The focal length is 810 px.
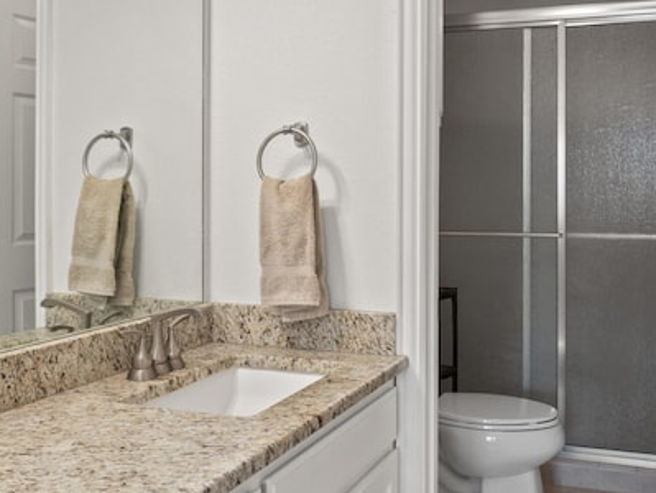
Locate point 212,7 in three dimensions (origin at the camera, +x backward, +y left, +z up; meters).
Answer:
(-2.11, 0.30, 0.63)

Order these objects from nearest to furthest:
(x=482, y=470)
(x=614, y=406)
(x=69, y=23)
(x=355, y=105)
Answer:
(x=69, y=23) < (x=355, y=105) < (x=482, y=470) < (x=614, y=406)

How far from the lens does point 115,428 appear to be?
4.53ft

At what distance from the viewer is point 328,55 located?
201cm

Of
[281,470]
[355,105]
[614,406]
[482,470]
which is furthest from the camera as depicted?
[614,406]

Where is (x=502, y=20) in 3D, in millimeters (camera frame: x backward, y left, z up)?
(-3497, -766, 993)

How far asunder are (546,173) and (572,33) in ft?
2.00

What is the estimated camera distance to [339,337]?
2.02 m

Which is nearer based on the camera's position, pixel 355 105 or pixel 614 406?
pixel 355 105

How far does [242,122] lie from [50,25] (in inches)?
24.3

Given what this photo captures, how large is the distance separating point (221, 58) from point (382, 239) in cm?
64

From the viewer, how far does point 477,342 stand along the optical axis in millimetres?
3665

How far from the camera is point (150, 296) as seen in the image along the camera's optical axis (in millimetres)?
1990

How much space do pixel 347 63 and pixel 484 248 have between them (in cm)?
181

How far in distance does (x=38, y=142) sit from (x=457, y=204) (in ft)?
7.82

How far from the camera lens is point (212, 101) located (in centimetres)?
213

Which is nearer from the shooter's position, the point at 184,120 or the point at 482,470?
the point at 184,120

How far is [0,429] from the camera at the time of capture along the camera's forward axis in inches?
54.0

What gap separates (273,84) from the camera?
2067 mm

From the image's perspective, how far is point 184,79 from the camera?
2041mm

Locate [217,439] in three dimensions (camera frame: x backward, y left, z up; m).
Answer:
(-1.32, 0.18, -0.31)

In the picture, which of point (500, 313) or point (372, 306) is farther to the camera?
point (500, 313)

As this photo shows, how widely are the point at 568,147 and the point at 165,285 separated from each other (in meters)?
2.09
